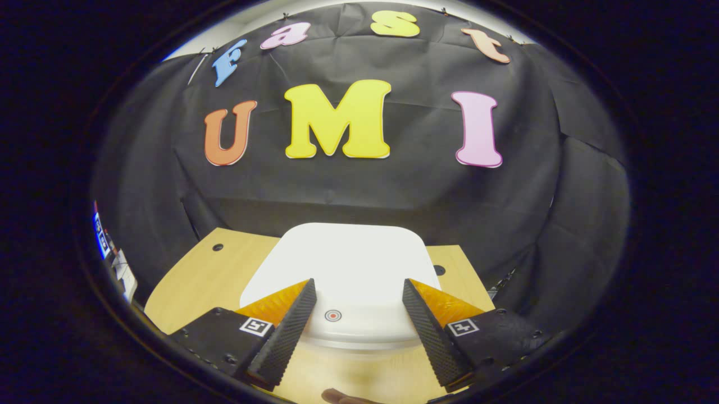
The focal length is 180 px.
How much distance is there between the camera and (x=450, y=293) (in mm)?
426

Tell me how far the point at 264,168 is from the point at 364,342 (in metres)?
0.639

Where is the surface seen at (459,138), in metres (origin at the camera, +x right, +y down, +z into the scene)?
(0.297, -0.238, 0.441)

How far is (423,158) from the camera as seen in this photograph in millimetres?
496

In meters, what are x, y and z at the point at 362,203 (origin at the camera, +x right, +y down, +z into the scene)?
(0.005, -0.018, 0.581)

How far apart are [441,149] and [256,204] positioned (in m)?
0.687

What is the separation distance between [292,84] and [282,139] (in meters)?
0.233

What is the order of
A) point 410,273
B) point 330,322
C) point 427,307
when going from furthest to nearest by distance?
point 410,273 → point 330,322 → point 427,307

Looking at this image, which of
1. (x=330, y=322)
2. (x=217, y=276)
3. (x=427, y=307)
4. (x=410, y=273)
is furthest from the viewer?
(x=217, y=276)

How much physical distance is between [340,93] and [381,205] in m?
0.433

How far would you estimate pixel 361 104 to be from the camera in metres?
0.450

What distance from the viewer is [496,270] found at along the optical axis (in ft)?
2.074

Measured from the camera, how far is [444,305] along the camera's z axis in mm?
96

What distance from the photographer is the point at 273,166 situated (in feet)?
1.827

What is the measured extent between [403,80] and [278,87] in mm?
420

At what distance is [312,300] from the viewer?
13.3cm

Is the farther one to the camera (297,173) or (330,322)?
(297,173)

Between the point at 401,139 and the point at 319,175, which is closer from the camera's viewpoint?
the point at 401,139

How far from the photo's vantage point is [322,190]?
0.580 metres

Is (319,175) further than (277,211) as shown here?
No

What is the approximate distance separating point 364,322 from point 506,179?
2.152 feet

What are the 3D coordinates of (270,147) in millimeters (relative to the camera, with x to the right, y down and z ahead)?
(-313, -238, 530)

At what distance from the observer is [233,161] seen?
0.544m
